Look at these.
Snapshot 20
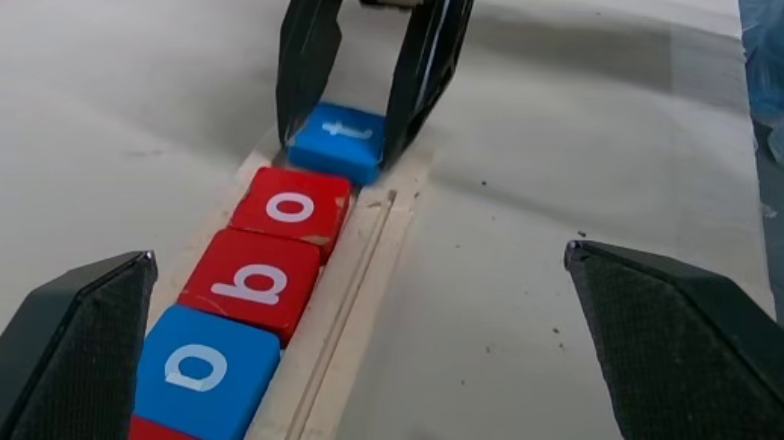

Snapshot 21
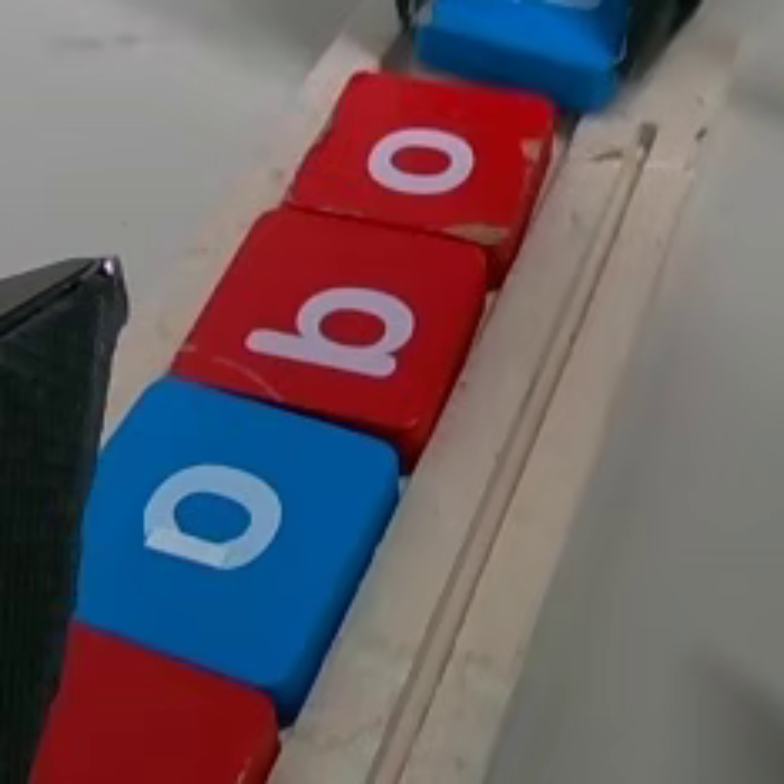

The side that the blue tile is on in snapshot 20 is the left.
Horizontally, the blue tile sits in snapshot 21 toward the left.
